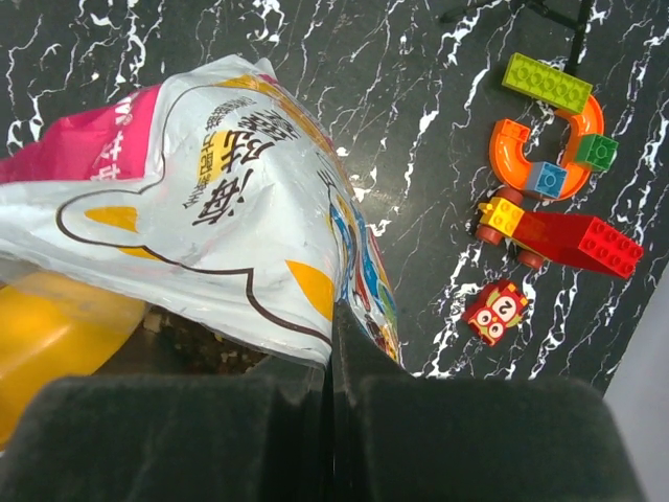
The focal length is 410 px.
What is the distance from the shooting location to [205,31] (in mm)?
379

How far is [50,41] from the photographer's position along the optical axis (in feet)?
1.169

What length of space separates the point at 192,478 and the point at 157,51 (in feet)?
1.408

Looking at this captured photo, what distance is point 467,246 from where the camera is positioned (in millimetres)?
470

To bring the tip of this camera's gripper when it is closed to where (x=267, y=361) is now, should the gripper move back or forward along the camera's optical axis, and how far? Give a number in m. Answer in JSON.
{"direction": "back", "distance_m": 0.059}

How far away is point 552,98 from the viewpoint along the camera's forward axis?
44.0 cm

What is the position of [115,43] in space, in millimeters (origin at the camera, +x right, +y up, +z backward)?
(-199, 191, -366)

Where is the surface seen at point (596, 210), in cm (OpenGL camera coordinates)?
(32.0, 5.4, -49.7)

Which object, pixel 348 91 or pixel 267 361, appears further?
pixel 348 91

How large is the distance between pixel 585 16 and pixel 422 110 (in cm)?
21.0

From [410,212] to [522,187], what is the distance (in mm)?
129

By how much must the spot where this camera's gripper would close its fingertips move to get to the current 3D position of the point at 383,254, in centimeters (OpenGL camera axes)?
(5.4, 2.0, -30.2)

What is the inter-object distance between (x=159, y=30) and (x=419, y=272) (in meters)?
0.353

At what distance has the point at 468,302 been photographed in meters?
0.482

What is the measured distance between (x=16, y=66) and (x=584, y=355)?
696mm

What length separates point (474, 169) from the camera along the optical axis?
1.497 ft

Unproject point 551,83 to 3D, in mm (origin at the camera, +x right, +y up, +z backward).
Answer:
(232, 184, -434)

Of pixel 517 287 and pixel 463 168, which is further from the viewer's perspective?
pixel 517 287

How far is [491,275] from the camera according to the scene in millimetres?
483

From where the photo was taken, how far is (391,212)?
445 millimetres

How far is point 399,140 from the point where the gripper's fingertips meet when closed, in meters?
0.325

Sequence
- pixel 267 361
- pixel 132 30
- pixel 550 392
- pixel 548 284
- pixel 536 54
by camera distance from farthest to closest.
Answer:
pixel 548 284
pixel 536 54
pixel 132 30
pixel 267 361
pixel 550 392

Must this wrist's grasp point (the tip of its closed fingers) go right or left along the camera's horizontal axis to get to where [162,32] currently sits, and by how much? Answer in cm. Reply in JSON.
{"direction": "left", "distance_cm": 15.7}

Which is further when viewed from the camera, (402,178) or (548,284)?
(548,284)

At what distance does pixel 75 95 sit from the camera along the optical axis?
36.7cm

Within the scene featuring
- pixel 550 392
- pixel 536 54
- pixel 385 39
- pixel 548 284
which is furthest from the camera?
pixel 548 284

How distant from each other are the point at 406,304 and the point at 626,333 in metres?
0.319
